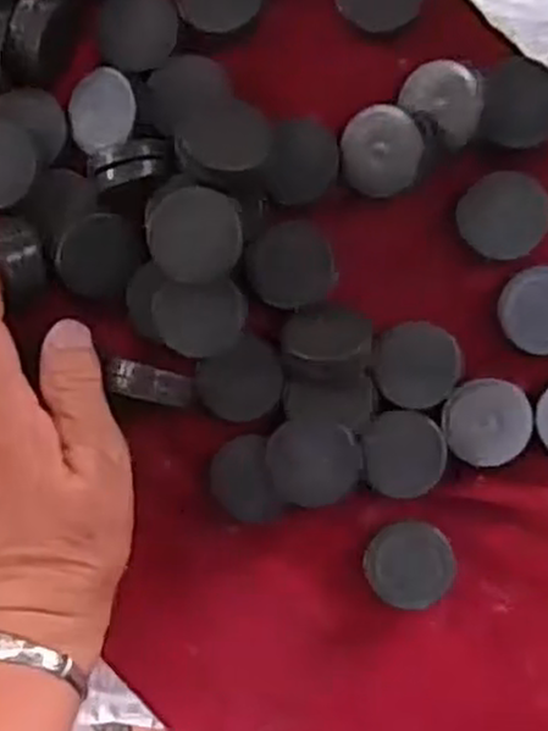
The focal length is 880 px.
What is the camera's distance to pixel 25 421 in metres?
0.30

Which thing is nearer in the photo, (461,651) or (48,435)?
(48,435)

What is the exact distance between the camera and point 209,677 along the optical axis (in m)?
0.35

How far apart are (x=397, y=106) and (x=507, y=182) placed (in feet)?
0.16

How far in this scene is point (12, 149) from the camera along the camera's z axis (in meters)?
0.33

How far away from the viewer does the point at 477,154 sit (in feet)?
1.07

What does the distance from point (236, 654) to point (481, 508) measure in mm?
113

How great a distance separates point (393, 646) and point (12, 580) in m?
0.15

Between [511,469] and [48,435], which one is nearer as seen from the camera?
[48,435]

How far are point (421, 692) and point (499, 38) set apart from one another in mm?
251

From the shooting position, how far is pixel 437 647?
0.34m

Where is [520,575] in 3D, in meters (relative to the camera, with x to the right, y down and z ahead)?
(0.095, 0.081, 0.342)

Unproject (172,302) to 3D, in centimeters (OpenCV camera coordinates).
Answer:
(-3.8, -2.3, 32.4)

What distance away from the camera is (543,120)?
32.7cm

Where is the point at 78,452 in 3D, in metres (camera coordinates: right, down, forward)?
(-0.069, 0.031, 0.307)

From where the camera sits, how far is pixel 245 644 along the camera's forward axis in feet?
1.15

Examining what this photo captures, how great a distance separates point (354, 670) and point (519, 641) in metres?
0.07

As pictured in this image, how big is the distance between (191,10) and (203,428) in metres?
0.16

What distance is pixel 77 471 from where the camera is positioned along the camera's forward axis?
304mm

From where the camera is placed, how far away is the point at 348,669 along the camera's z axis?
345 mm
